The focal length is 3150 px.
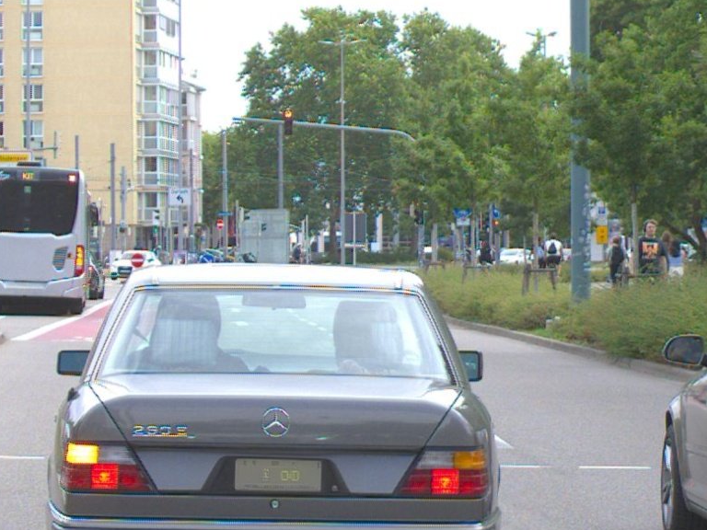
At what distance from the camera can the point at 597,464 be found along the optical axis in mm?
21456

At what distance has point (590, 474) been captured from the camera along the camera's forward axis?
67.4 feet

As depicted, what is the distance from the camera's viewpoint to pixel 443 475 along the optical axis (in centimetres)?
1064

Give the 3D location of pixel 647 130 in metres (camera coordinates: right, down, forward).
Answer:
(4.24, -1.93, 45.47)

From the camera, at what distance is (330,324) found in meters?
10.8

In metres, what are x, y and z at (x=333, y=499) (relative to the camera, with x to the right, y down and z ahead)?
(-0.07, 0.77, 10.51)

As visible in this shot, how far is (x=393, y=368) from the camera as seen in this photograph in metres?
11.5

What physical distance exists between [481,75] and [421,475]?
207 ft

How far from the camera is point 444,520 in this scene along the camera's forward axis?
416 inches

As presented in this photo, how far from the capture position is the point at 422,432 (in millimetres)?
10594

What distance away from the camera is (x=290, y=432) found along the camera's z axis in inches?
414

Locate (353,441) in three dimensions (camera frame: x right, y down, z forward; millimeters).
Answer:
(0, 587, 10587)

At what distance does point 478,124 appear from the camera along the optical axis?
73240 mm
